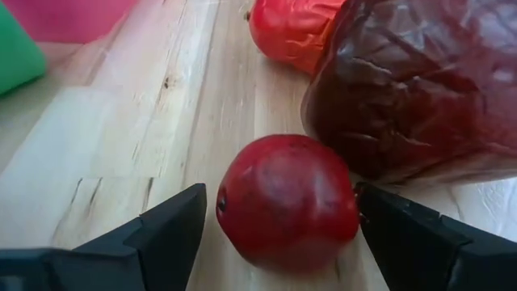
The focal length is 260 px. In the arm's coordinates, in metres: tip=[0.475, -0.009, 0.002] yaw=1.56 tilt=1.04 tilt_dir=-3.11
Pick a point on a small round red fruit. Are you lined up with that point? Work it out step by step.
Small round red fruit: at (287, 198)
Spot straight below the gripper: (284, 193)
Gap right in the picture ~ 0.000 m
Gap up in the picture ~ -0.018 m
Picture right, in the arm's axes = (cos(yaw), sin(yaw)) = (cos(1.56), sin(1.56)) = (0.011, 1.000)
Picture up, in the arm's axes = (-sin(yaw), cos(yaw)) = (-1.000, 0.011)
Move = gap right * picture right + gap up * picture up = 0.000 * (0.011, 1.000) + (-0.018) * (-1.000, 0.011) = (0.018, 0.000) m
New position = tip + move = (0.475, -0.009) + (0.018, 0.000) = (0.493, -0.009) m
Distance to move = sqrt(0.018**2 + 0.000**2) = 0.018 m
Lined up (within 0.02 m)? 0.018 < 0.02, so yes
